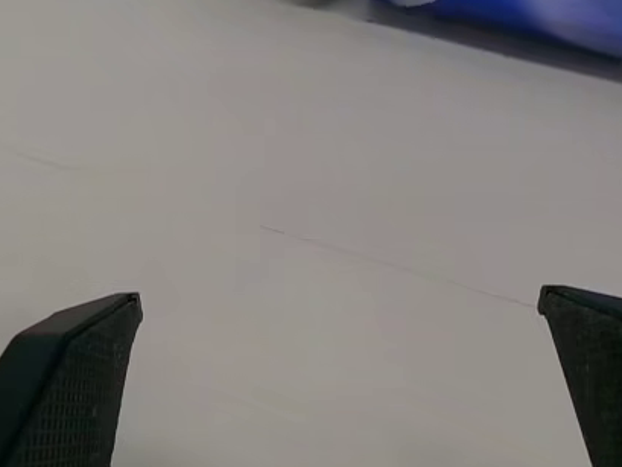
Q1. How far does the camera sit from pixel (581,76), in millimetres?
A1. 372 mm

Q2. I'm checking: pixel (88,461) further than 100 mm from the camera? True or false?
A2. False

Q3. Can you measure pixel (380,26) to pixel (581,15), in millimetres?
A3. 124 mm

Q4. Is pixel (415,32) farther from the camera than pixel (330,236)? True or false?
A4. True

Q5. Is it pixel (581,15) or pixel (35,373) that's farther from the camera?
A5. Pixel (581,15)

